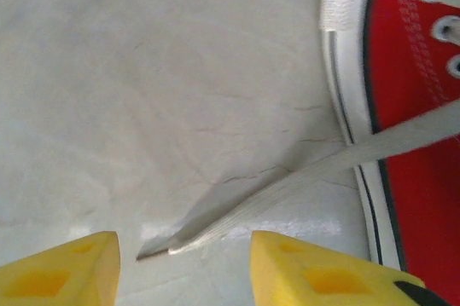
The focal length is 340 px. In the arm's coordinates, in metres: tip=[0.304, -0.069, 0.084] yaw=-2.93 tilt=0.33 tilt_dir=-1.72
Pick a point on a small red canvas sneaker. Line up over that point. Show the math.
Small red canvas sneaker: pixel (417, 172)
Where the gripper would land: (166, 175)
Offset right in the image ≈ 0.100 m
Offset up in the image ≈ 0.007 m
Image right, in the arm's axes = (cos(yaw), sin(yaw)) = (cos(-2.93), sin(-2.93)) = (-0.978, -0.210)
Image up, in the arm's axes = (-sin(yaw), cos(yaw)) = (0.210, -0.978)
Move = offset right * image right + offset up * image up = 0.100 * (-0.978, -0.210) + 0.007 * (0.210, -0.978) = (-0.096, -0.028) m
New position = tip + move = (0.304, -0.069) + (-0.096, -0.028) = (0.208, -0.097) m
Length of the move = sqrt((-0.096)^2 + (-0.028)^2) = 0.100 m
Lined up already (within 0.02 m)? 0.100 >= 0.02, so no
